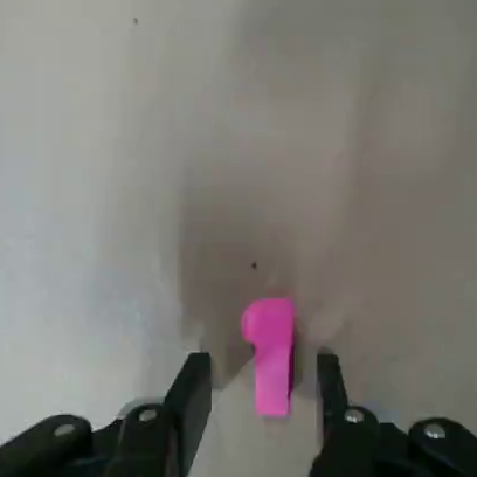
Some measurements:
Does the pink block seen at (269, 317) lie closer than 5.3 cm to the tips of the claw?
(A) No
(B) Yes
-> B
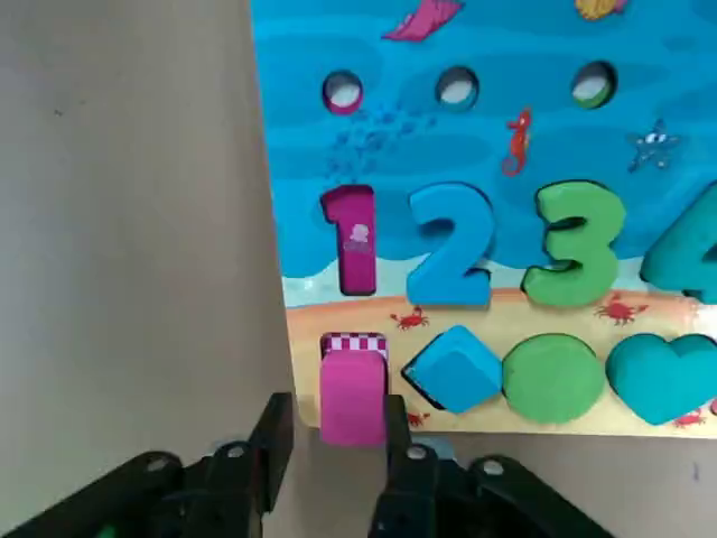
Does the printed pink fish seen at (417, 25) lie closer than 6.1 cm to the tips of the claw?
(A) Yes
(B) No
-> B
